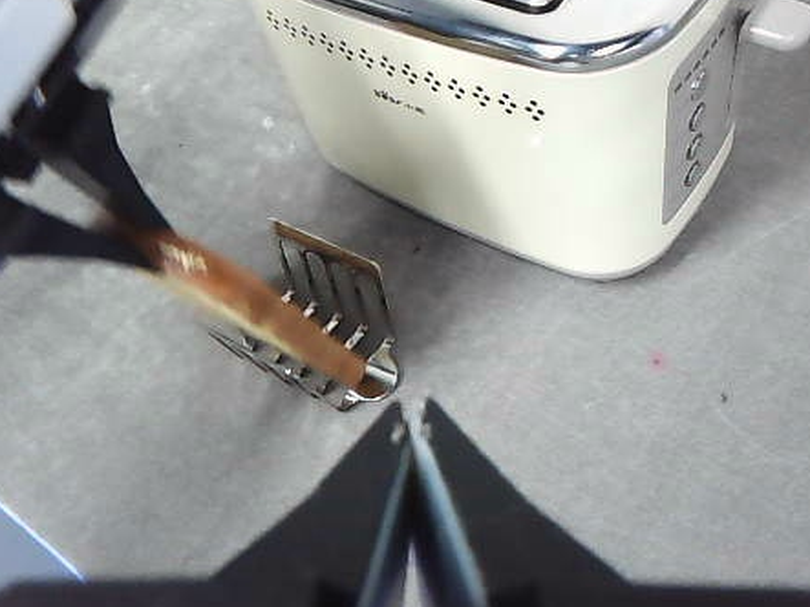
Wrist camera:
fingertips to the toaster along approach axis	25.1 cm
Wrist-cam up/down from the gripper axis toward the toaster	up
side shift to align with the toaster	3.8 cm right
